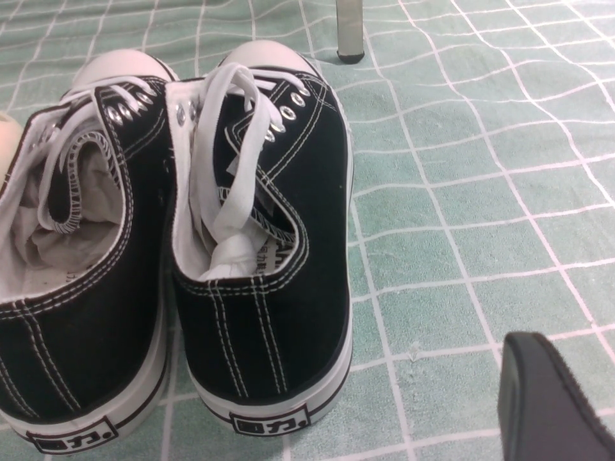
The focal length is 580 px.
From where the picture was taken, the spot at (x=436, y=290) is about 28.5 centimeters away.
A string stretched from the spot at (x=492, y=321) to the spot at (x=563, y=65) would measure 25.6 centimeters.
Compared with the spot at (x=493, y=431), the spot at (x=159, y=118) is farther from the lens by 4.4 centimeters.
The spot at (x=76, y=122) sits 25.5 centimeters from the camera.
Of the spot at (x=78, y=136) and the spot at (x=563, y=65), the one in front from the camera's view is the spot at (x=78, y=136).
